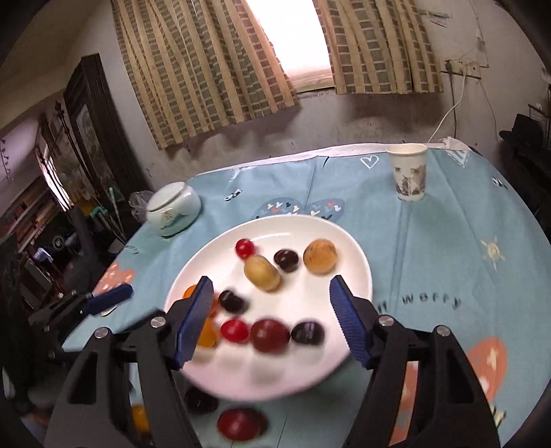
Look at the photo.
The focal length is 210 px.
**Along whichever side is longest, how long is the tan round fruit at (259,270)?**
5 centimetres

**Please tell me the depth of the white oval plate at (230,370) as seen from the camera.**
18 centimetres

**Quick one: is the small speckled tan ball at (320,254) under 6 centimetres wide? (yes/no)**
yes

